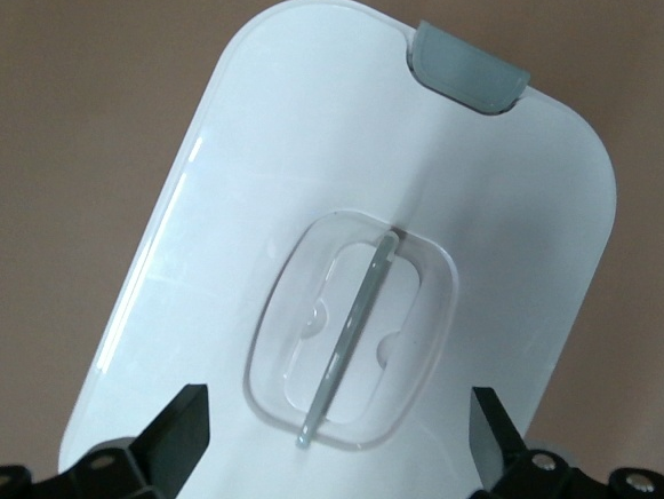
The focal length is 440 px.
Input: What's the z-distance of the grey clip from the camera (cm)?
Output: Around 23.5 cm.
Input: What's the z-distance of the lid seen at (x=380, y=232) from the camera (cm)?
Output: Around 24.4 cm.
Input: I need to center on the grey clip. Shift left or right?
Output: Looks like right.
Input: Is it an upward or downward move in the gripper's image to point at the lid?
Output: Up, in the image.
